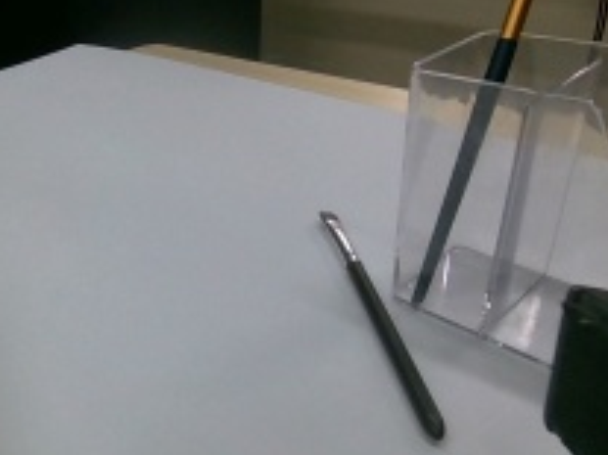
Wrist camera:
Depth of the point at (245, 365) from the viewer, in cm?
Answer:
Maybe 24.5 cm.
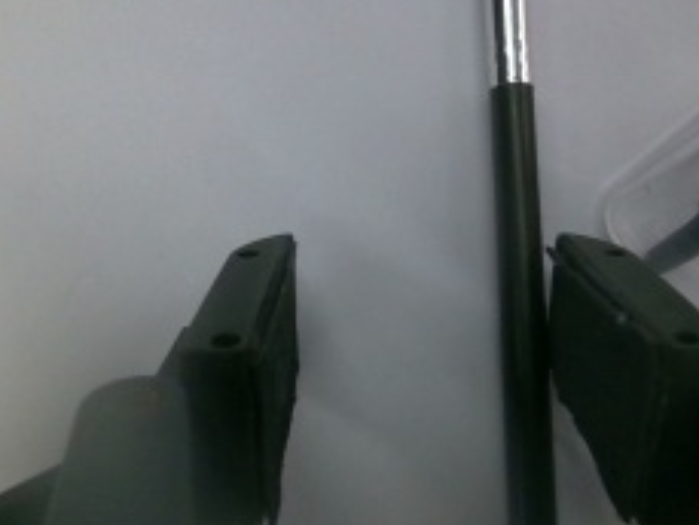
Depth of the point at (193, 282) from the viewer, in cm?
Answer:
Maybe 11.1 cm.
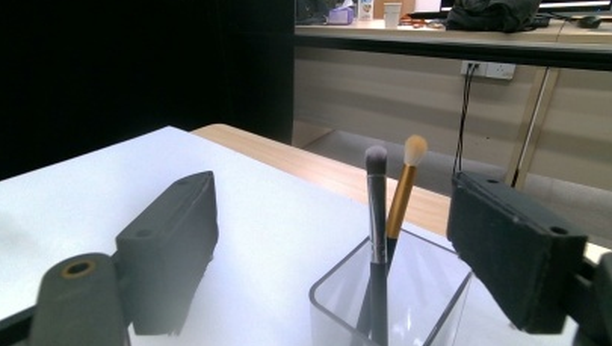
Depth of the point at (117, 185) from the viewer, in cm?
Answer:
Maybe 40.7 cm.
